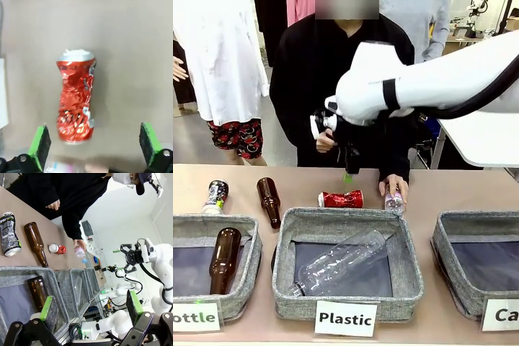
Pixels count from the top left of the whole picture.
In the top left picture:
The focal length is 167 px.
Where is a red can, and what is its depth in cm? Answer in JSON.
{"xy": [75, 109], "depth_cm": 21.8}
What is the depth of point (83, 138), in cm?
22.2
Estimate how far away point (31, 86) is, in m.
0.248
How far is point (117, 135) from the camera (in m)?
0.275
